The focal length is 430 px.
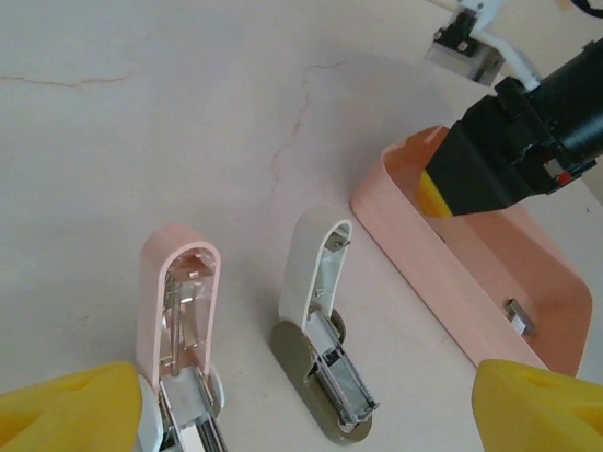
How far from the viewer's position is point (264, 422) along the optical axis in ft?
0.613

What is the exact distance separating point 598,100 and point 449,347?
0.165m

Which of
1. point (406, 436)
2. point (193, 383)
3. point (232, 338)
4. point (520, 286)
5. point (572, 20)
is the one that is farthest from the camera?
point (572, 20)

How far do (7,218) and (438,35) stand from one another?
26.3cm

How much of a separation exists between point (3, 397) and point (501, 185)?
0.252 m

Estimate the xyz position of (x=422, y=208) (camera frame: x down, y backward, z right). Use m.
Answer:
(-0.012, -0.301, 0.085)

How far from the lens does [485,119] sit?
254mm

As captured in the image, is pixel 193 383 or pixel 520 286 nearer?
pixel 193 383

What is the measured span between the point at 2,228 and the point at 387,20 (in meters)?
0.519

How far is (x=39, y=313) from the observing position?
0.163 m

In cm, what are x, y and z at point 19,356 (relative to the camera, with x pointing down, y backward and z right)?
(4.7, -15.3, -10.1)

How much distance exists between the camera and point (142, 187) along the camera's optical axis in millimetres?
219

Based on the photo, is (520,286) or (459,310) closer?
(459,310)

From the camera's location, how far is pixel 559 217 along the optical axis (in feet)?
1.649

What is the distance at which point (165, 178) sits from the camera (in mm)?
230

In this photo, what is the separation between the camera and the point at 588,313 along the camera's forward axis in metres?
0.312

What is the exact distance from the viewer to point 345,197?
304mm

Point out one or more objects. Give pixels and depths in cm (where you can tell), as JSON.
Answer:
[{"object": "salmon tray", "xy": [440, 290], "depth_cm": 27.0}, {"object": "staplers", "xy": [314, 290]}]
